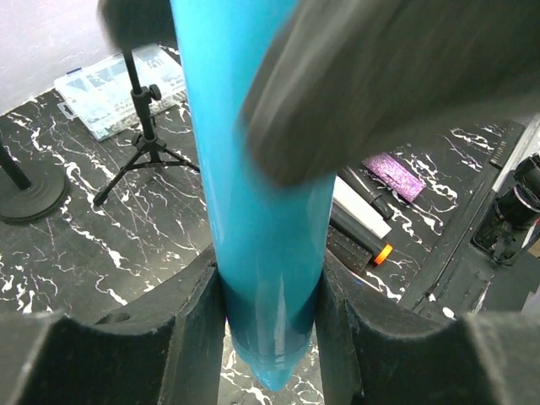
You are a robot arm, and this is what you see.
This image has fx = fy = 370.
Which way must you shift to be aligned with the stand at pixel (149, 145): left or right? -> left
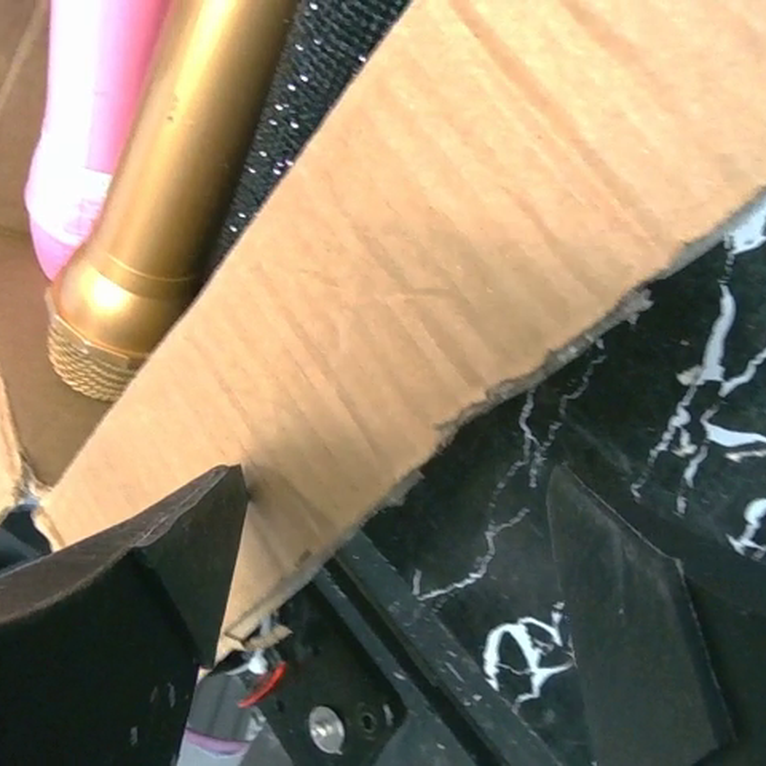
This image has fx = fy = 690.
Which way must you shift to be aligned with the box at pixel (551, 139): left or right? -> right
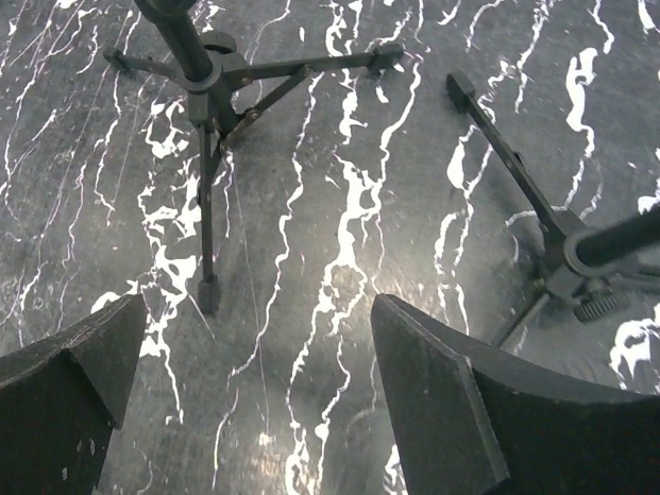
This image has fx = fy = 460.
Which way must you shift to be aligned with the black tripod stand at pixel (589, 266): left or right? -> right
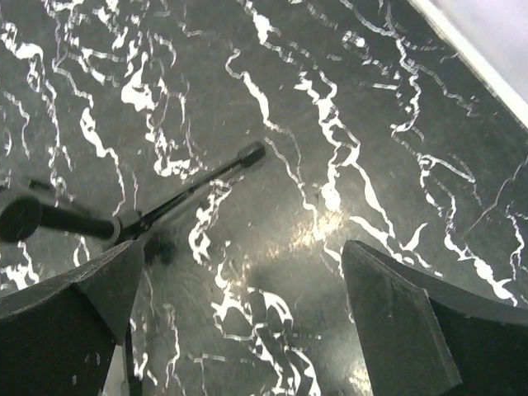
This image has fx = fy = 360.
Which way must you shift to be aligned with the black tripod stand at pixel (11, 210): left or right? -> left
